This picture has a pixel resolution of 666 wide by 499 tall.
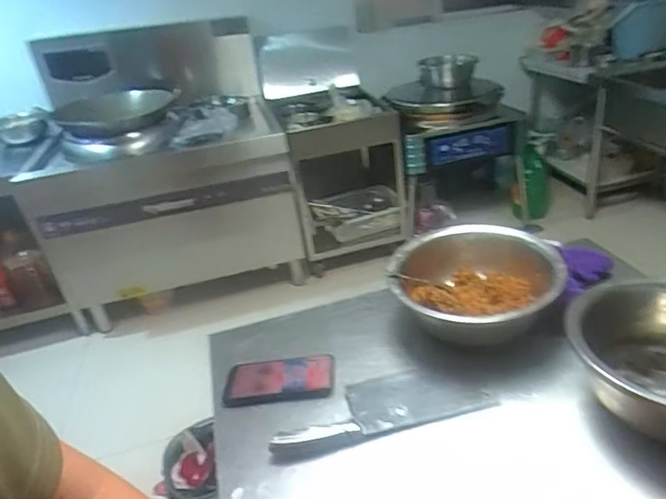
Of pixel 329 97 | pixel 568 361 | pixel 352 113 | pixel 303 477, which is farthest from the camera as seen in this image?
pixel 329 97

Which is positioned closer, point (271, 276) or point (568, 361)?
point (568, 361)

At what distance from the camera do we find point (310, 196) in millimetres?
2840

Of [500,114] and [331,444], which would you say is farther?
[500,114]

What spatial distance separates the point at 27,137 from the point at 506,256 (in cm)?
237.7

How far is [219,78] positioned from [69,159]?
81.6 centimetres

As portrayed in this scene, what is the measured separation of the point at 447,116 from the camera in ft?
7.882

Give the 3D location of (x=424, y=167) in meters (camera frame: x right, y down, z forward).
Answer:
(0.442, -0.395, 2.464)

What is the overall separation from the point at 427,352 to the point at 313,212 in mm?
1770

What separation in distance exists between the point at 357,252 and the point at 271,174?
61.4 cm

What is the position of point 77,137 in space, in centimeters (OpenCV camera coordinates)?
(-109.1, -48.3, 232.0)

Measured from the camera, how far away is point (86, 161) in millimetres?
2255

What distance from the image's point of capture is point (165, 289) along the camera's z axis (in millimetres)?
2503

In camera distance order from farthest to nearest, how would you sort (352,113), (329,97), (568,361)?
(329,97)
(352,113)
(568,361)

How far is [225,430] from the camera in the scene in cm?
75.8

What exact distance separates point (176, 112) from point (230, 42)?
417 mm

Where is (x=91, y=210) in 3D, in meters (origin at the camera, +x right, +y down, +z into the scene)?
(-0.974, -0.159, 2.187)

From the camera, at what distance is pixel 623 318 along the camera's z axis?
0.742 m

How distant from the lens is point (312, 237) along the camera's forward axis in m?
2.515

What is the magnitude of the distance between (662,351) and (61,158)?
234.5 centimetres

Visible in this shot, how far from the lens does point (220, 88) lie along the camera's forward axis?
8.769ft

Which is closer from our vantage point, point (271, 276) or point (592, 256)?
point (592, 256)

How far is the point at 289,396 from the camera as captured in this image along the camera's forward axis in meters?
0.781
